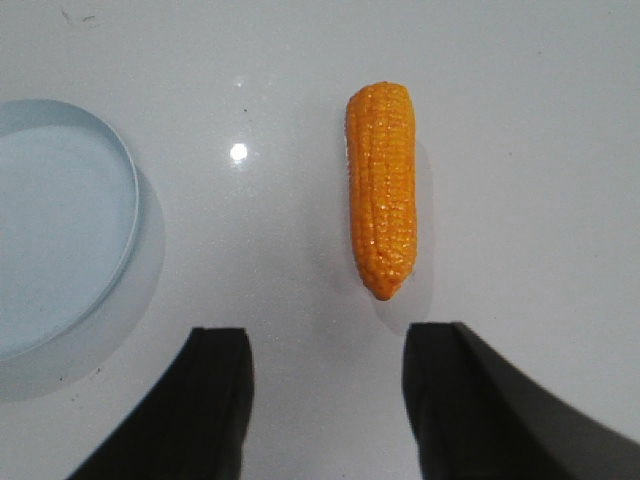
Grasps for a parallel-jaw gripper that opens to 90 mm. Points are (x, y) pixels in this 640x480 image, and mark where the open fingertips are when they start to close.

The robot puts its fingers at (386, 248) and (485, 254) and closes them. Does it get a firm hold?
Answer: No

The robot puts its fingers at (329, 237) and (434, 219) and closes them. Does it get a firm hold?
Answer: Yes

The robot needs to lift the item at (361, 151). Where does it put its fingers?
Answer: [[332, 198], [430, 197]]

